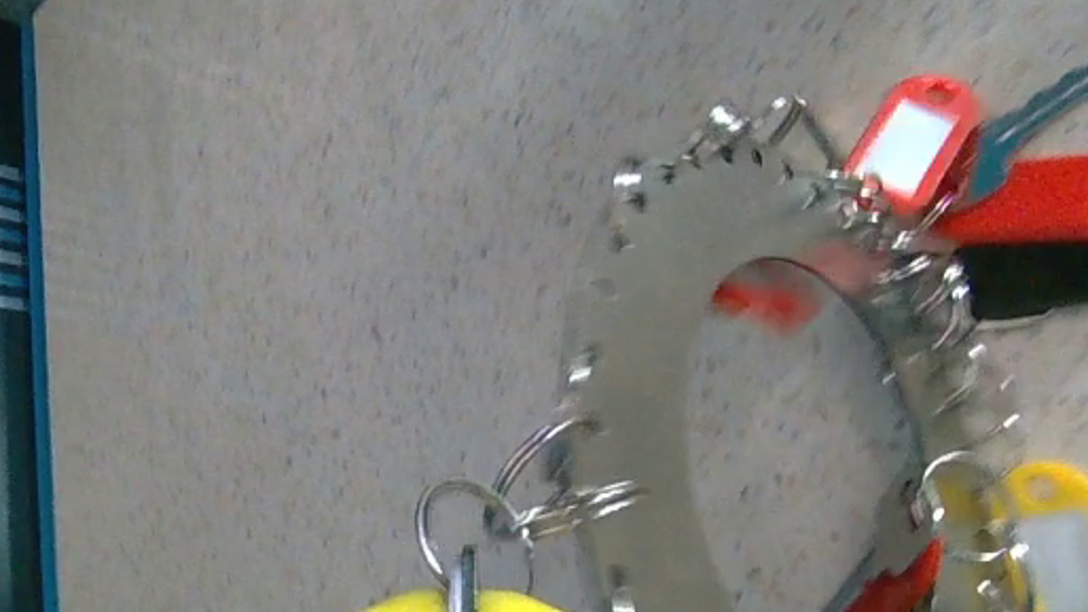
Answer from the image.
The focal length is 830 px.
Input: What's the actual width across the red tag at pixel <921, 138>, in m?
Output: 0.026m.
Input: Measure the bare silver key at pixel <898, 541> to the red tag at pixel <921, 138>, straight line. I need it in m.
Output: 0.101m.
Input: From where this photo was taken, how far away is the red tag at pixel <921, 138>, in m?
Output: 0.206m.
